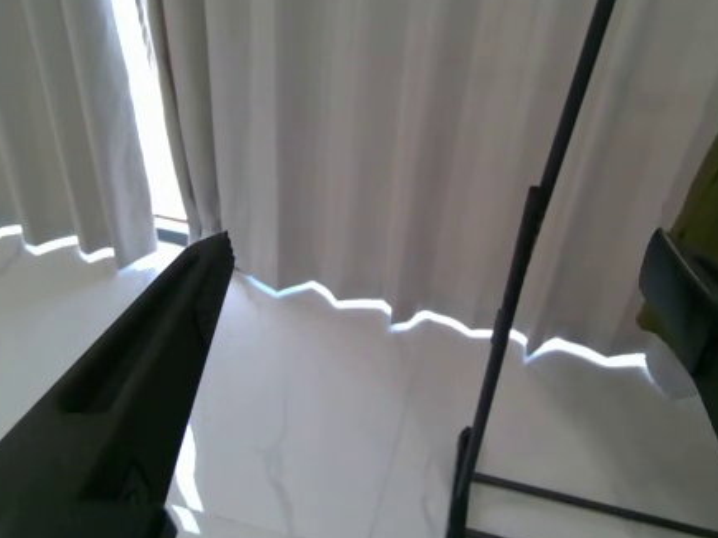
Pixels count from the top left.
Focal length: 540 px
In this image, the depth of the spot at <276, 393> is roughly 1.40 m.
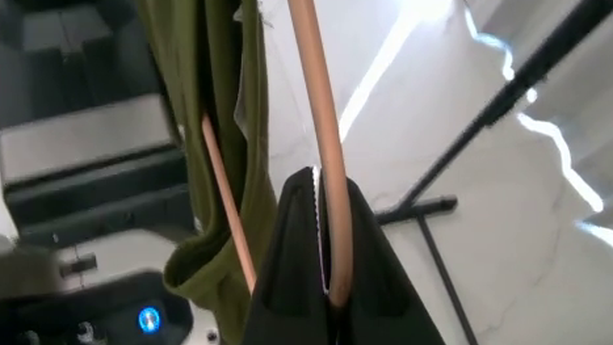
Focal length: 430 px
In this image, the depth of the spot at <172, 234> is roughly 0.34 m.
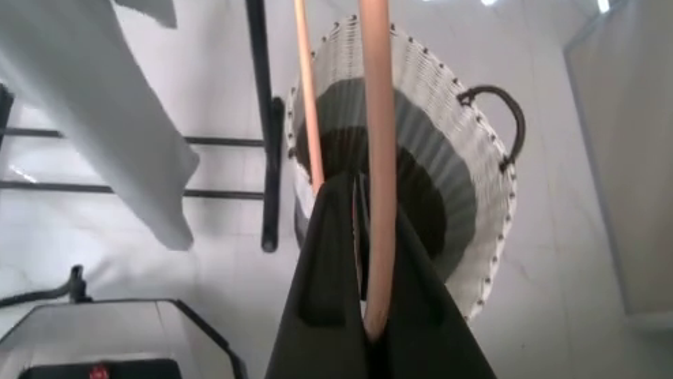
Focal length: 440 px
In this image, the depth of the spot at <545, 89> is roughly 1.29 m.
